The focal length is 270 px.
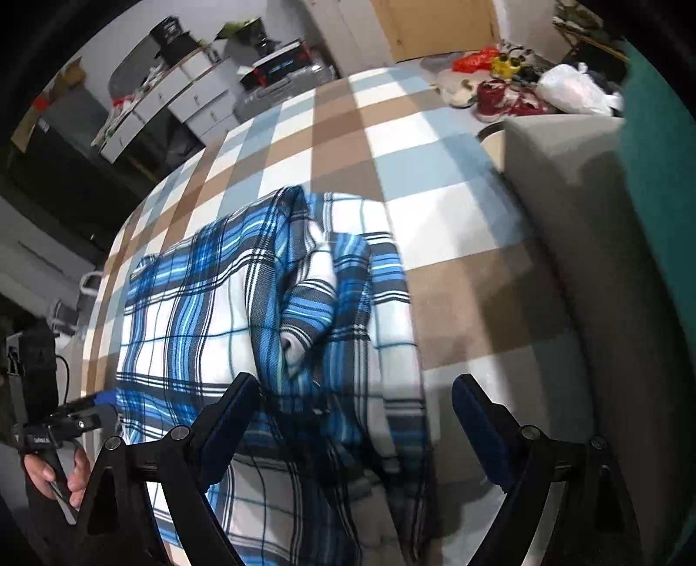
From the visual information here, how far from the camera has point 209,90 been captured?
846mm

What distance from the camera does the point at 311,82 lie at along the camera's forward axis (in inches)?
30.66

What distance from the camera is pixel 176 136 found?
3.428 feet

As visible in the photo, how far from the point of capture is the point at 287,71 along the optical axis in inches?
28.30

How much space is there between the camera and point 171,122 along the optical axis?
0.978m
